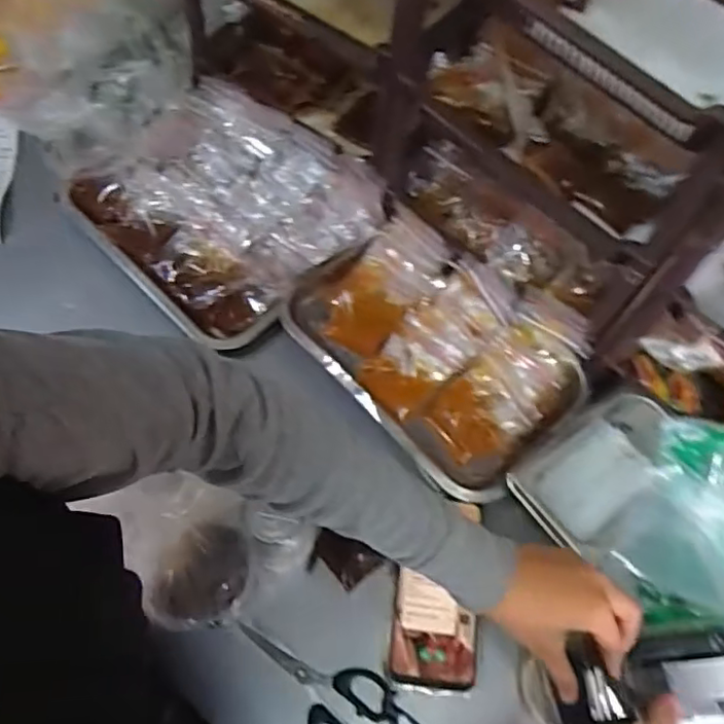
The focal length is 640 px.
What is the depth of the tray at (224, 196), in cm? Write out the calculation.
Edge pixels: (139, 285), (313, 130)
Real size: about 25.4 cm
Size in pixels = sqrt((313 - 139)^2 + (285 - 130)^2) = 233 px
Depth = focal length * real size / size in pixels = 640 * 25.4 / 233 = 69.8 cm
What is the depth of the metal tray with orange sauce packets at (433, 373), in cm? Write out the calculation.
Edge pixels: (299, 279), (504, 491)
Real size: about 29.7 cm
Size in pixels = sqrt((504 - 299)^2 + (491 - 279)^2) = 295 px
Depth = focal length * real size / size in pixels = 640 * 29.7 / 295 = 64.4 cm
